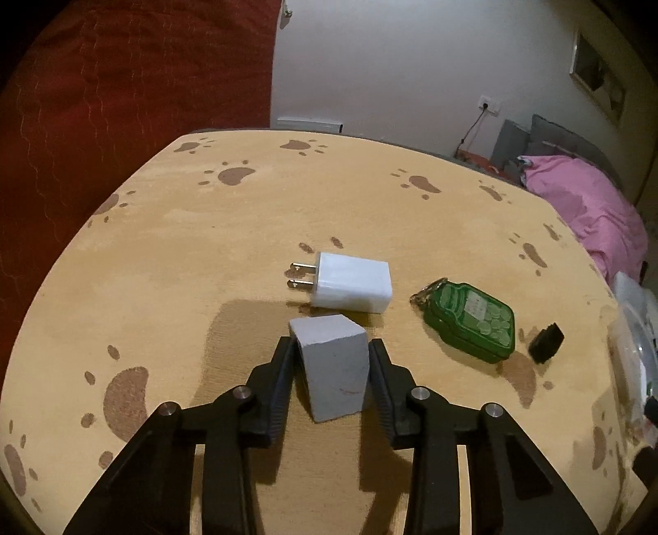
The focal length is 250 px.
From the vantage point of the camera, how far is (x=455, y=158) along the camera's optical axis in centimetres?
138.7

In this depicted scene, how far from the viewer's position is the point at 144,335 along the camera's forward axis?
118mm

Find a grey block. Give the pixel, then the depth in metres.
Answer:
[333, 366], 0.105 metres

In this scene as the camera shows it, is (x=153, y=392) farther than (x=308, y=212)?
No

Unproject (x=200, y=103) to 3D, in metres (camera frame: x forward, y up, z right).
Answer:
(0.410, 0.393, -0.289)

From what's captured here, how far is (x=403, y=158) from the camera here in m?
0.332

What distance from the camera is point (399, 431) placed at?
0.214 ft

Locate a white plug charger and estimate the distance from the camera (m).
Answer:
(350, 283), 0.137 m

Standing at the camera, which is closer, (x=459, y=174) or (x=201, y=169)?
(x=201, y=169)

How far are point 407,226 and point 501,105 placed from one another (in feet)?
5.933

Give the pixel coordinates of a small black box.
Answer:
[546, 343]

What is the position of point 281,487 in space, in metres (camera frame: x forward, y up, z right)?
(0.083, -0.092, -0.021)

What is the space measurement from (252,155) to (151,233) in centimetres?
16.5

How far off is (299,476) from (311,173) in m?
0.265

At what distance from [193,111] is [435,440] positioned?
607mm

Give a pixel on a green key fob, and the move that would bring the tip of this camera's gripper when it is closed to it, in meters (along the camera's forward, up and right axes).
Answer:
[473,322], offset (0.003, 0.009, 0.086)

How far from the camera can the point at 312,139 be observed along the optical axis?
33.2 cm

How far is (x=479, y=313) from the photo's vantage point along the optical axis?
13.9 centimetres

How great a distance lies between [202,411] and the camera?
71mm

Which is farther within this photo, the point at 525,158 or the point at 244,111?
the point at 525,158

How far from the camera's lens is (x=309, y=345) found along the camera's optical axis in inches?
4.06
